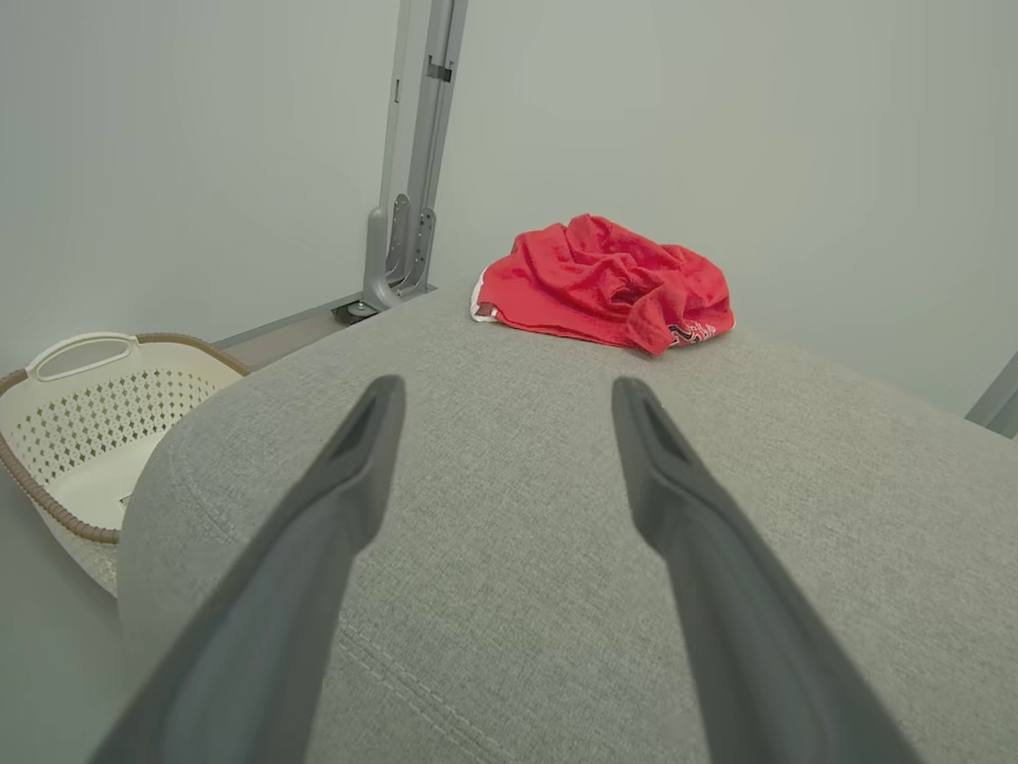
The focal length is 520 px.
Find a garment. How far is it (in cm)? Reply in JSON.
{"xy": [603, 281], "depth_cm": 44.9}
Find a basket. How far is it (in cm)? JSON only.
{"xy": [94, 413], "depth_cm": 61.0}
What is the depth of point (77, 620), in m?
0.44
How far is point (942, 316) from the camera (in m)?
0.69
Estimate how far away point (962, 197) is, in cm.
63.9
